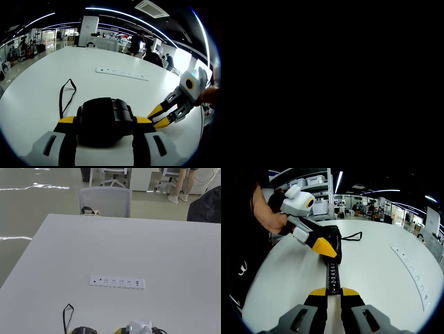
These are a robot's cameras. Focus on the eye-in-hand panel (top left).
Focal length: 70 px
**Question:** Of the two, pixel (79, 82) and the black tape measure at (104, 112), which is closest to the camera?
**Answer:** The black tape measure at (104, 112) is in front.

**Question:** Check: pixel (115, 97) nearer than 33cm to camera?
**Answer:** yep

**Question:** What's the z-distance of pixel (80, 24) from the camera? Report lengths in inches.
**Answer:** It's roughly 150.4in from the lens.

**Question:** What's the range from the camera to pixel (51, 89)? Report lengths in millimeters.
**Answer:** The depth is 178mm.

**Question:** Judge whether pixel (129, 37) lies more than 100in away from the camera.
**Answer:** yep

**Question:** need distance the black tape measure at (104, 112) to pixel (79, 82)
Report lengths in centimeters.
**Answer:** Approximately 18.5cm.

